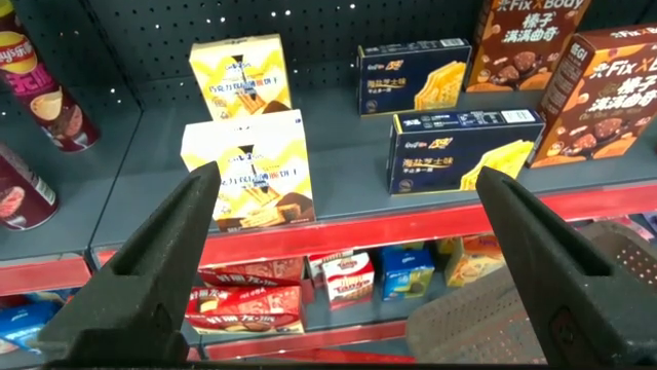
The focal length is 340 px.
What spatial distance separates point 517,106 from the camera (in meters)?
0.549

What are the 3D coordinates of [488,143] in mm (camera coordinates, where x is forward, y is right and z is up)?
(371, 179, 45)

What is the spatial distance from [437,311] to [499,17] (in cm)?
41.6

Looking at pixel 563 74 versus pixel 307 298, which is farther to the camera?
pixel 307 298

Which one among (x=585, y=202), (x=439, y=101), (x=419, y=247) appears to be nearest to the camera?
(x=585, y=202)

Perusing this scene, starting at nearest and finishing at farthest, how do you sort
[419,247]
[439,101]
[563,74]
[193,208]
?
[193,208] → [563,74] → [439,101] → [419,247]

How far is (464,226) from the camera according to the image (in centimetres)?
42.9

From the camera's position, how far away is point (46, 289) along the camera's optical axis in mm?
422

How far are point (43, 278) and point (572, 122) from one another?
26.35 inches

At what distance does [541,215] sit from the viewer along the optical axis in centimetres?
9.5

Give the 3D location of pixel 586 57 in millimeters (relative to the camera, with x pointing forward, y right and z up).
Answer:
(340, 265, 129)

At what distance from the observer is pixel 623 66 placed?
346 millimetres

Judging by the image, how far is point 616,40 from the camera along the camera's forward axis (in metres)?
0.339

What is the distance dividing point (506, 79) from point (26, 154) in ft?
2.574

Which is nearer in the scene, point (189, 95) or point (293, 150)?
point (293, 150)

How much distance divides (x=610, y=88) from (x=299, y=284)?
58.1cm

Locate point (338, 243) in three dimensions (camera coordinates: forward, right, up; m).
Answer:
(0.423, 0.015, -0.075)

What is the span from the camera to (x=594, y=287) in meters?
0.073

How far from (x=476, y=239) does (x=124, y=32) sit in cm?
72.0

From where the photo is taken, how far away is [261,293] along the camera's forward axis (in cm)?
66.9

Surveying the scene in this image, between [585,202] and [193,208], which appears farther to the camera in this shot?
[585,202]

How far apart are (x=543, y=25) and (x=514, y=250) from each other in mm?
537

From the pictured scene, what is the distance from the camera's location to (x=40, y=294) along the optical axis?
27.63 inches
